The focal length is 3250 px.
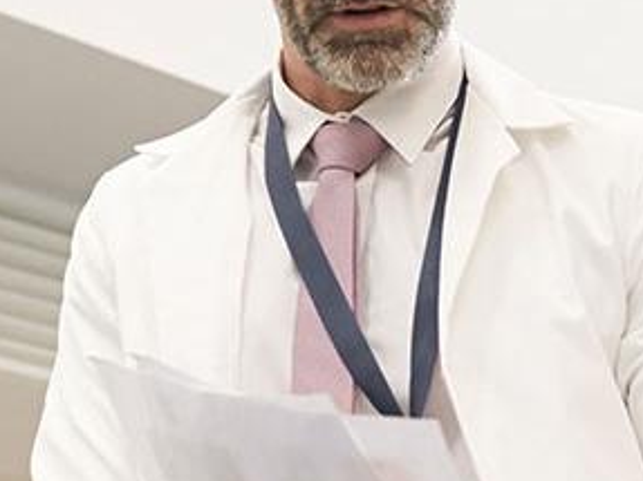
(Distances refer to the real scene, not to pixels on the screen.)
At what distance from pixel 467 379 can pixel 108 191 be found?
344 mm

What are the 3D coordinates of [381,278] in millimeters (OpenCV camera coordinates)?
(40, 25, 2168)

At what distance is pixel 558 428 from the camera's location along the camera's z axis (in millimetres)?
2081

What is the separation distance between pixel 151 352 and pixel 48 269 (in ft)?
9.83

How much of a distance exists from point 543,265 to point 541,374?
9cm

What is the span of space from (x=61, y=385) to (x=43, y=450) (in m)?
0.05

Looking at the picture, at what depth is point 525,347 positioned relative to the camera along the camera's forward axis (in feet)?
6.90

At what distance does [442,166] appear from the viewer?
2204mm

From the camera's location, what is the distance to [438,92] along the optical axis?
2.22m

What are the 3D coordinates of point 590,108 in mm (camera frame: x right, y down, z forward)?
(187, -92, 2262)

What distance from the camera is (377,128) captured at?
2.21 m

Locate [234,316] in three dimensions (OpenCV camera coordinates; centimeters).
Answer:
(-6, 5, 214)

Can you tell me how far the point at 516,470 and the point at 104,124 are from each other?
8.98ft

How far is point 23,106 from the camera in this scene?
15.2 ft

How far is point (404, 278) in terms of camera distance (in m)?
2.16

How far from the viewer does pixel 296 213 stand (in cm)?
215

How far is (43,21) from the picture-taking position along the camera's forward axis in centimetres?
429
